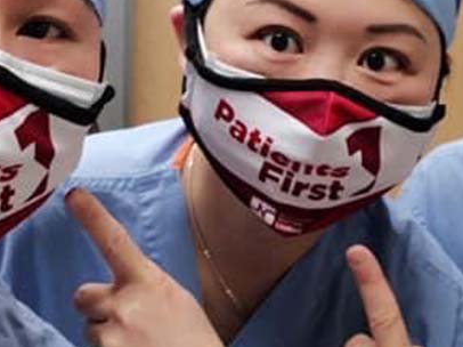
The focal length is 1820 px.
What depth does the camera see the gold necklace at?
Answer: 119.2 cm
